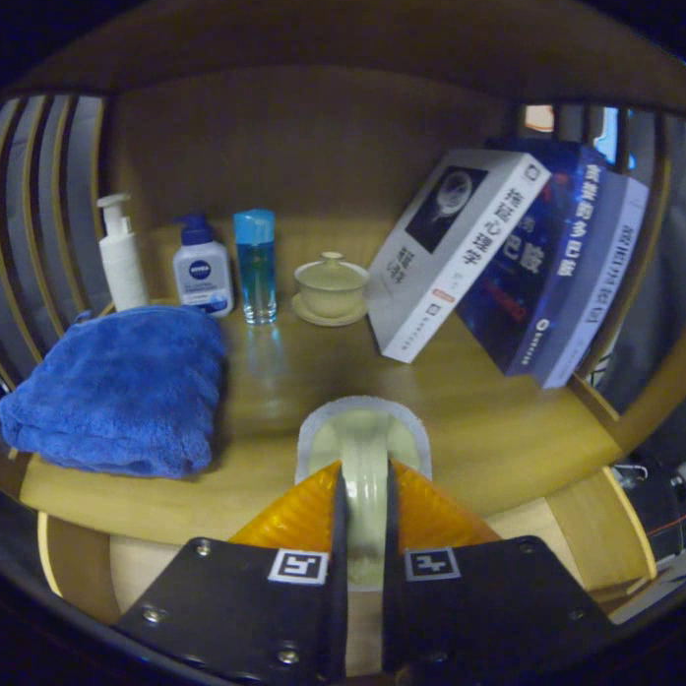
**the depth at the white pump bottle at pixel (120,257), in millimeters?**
251mm

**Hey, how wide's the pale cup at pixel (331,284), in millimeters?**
71mm

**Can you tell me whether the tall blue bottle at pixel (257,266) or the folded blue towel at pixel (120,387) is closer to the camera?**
The folded blue towel

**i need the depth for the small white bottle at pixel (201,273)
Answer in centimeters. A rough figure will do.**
31cm

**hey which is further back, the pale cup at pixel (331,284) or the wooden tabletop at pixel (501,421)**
The pale cup

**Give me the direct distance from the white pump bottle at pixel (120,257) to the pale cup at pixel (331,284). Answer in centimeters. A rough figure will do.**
23cm

